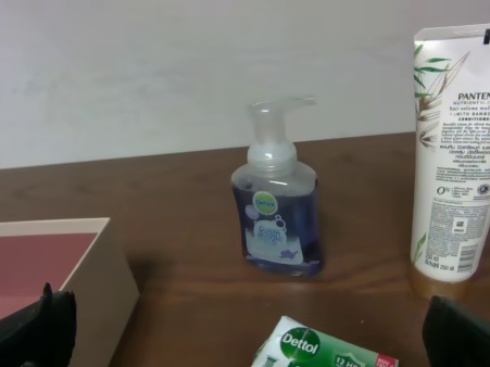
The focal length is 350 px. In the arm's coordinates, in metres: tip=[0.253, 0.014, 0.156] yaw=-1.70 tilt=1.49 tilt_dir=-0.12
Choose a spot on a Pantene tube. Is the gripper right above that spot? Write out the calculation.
Pantene tube: at (480, 61)
Going straight down, the gripper lands: below the picture
Error right in the picture ≈ 0.142 m
Error up in the picture ≈ 0.154 m
Picture right, in the arm's axes = (cos(yaw), sin(yaw)) = (cos(-1.70), sin(-1.70)) = (-0.129, -0.992)
Picture up, in the arm's axes = (-sin(yaw), cos(yaw)) = (0.992, -0.129)
Move = error right * picture right + error up * picture up = 0.142 * (-0.129, -0.992) + 0.154 * (0.992, -0.129) = (0.134, -0.161) m
Target = tip + move = (0.253, 0.014) + (0.134, -0.161) = (0.387, -0.147) m
Distance to move = sqrt(0.134^2 + (-0.161)^2) = 0.209 m
Lined up (within 0.02 m)? 0.209 >= 0.02, so no
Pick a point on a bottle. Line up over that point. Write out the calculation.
Bottle: at (275, 180)
Going straight down, the gripper lands: below the picture
Error right in the picture ≈ 0.011 m
Error up in the picture ≈ 0.192 m
Picture right, in the arm's axes = (cos(yaw), sin(yaw)) = (cos(-1.70), sin(-1.70)) = (-0.129, -0.992)
Picture up, in the arm's axes = (-sin(yaw), cos(yaw)) = (0.992, -0.129)
Move = error right * picture right + error up * picture up = 0.011 * (-0.129, -0.992) + 0.192 * (0.992, -0.129) = (0.189, -0.036) m
Target = tip + move = (0.253, 0.014) + (0.189, -0.036) = (0.442, -0.022) m
Distance to move = sqrt(0.189^2 + (-0.036)^2) = 0.192 m
Lined up to begin with (within 0.02 m)? 0.192 >= 0.02, so no
